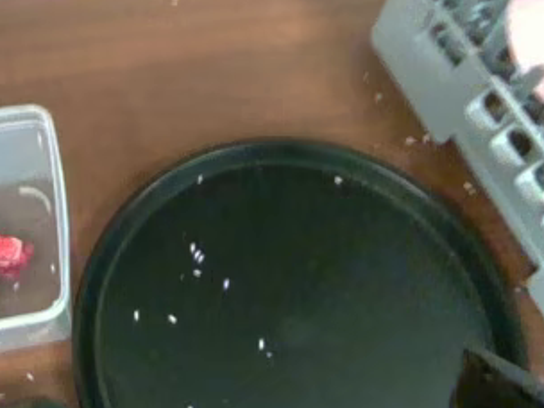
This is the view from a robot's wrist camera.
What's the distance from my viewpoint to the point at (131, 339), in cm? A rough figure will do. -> 47cm
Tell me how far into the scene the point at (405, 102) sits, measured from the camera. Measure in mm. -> 637mm
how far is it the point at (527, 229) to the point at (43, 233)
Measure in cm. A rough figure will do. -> 42cm
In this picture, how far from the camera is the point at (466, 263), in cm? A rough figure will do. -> 55cm
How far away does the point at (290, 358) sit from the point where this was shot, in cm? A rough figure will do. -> 49cm
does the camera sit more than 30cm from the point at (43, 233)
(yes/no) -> yes
